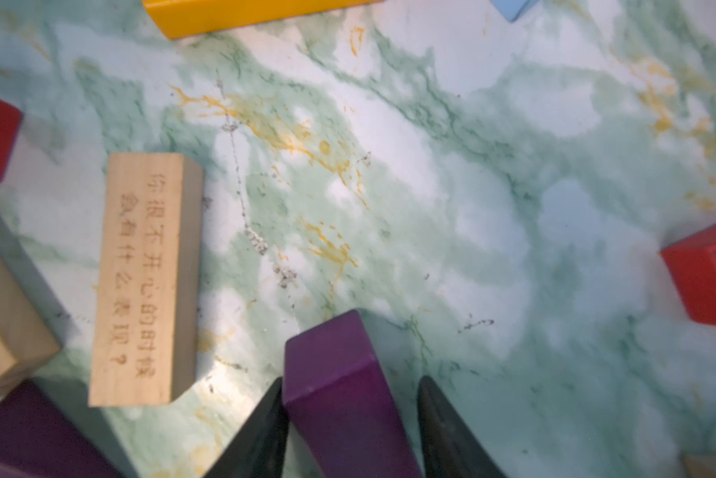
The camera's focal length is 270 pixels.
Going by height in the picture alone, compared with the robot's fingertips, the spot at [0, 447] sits lower.
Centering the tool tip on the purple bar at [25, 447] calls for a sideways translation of 9.6 cm left.
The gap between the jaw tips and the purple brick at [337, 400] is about 2.0 cm.
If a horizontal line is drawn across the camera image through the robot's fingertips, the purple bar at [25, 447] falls below it.
